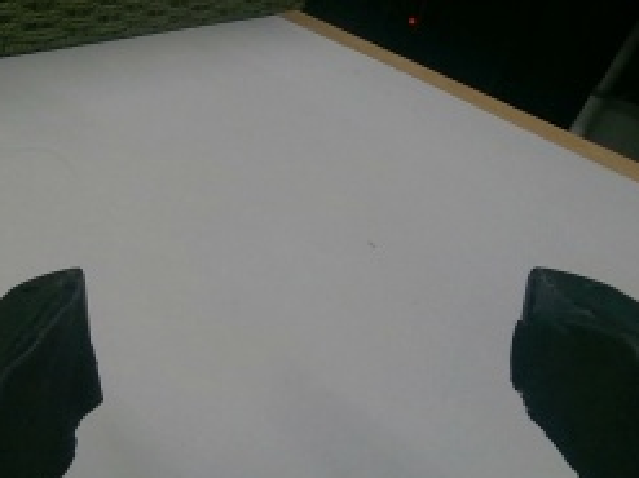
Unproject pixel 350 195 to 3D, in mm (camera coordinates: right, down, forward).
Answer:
(15, -23, 301)

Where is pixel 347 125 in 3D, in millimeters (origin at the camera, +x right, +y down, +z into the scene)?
(17, -73, 371)

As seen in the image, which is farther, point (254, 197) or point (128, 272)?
point (254, 197)

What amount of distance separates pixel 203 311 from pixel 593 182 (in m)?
0.299

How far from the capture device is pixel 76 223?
227 millimetres

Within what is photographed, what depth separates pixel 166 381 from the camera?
0.178 metres

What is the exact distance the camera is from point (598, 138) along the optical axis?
1.563 meters

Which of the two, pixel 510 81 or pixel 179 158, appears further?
pixel 510 81

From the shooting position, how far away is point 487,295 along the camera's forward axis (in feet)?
0.863

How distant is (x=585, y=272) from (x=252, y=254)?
175 millimetres

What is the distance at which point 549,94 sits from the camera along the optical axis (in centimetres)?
151.0

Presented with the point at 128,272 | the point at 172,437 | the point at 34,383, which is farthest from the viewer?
the point at 128,272

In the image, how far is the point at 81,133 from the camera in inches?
11.17

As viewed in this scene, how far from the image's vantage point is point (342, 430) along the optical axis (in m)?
0.183

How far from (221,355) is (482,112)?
1.078 feet

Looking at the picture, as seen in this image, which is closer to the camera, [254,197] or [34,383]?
[34,383]

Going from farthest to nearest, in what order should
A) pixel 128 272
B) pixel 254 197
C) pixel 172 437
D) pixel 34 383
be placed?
pixel 254 197, pixel 128 272, pixel 172 437, pixel 34 383

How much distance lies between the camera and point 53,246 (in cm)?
21.2

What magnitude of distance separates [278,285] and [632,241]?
0.738 ft

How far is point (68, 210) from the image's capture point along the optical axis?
0.232m

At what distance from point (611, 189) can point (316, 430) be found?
0.988 ft

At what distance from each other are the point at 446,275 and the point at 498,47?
1441 millimetres

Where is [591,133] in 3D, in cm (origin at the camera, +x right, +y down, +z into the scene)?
(69.6, -27.3, 156.1)
